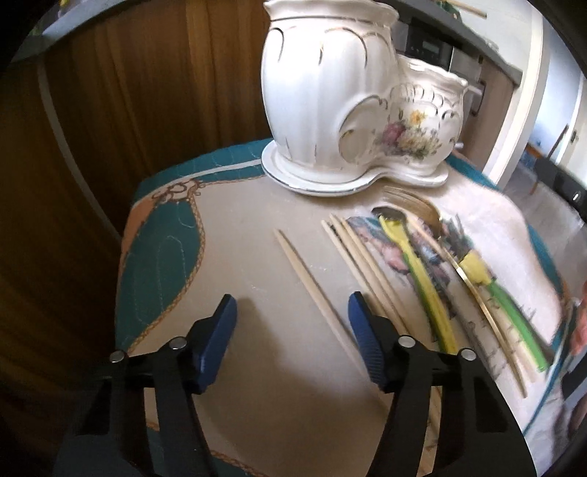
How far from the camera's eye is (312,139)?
5.13 inches

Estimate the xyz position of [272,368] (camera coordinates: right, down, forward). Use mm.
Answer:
(-11, 65, 103)

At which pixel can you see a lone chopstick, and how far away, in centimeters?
(312, 282), 13.5 centimeters

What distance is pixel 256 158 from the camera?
0.697ft

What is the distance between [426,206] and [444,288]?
8.1cm

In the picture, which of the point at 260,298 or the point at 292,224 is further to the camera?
the point at 292,224

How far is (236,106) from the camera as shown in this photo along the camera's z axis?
32.0cm

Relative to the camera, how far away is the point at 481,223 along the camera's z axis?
169mm

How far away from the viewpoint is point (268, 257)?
0.145 meters

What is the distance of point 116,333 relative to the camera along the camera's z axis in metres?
0.104

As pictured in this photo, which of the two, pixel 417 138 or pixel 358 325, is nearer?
pixel 358 325

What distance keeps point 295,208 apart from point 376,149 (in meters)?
0.077

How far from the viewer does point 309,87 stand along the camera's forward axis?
0.102 metres

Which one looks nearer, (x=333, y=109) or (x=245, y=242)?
(x=333, y=109)

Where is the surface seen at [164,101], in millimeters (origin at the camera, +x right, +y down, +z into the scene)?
(-201, -219, 260)

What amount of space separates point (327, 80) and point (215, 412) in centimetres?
18.1

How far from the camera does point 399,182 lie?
191 mm

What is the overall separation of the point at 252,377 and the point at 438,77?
0.721 feet
